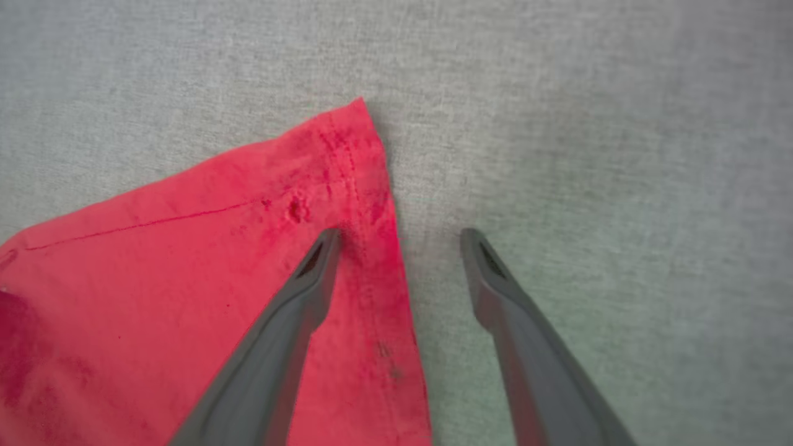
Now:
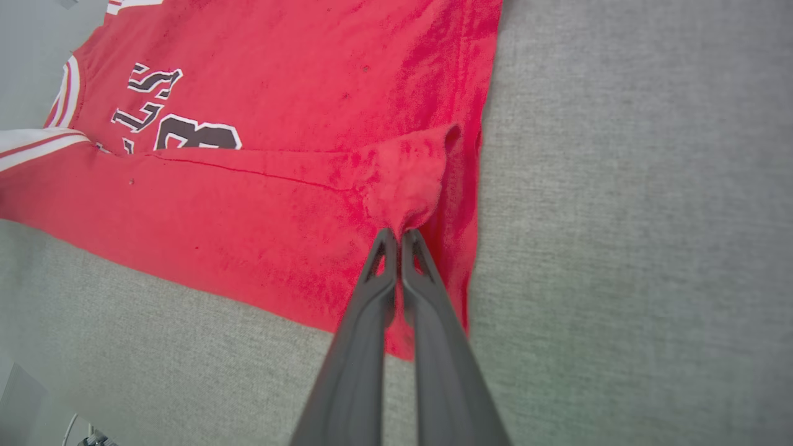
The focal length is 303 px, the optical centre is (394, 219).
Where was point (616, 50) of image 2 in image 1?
[557, 259]
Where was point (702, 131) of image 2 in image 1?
[626, 393]
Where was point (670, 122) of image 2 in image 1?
[593, 377]
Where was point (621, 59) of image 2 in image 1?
[559, 274]
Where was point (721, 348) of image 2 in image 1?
out of view
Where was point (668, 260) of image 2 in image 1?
out of view
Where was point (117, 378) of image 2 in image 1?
out of view
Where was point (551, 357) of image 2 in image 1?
out of view
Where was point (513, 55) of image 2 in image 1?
[423, 237]
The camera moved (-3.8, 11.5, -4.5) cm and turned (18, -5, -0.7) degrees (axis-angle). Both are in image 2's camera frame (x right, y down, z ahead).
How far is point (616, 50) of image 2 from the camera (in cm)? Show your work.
Same point in image 1: (557, 259)
Lens distortion: too large to triangulate
Estimated depth ≈ 12.7 cm
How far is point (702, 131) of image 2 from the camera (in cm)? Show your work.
Same point in image 1: (626, 393)
Lens distortion: too large to triangulate
Estimated depth ≈ 10.9 cm
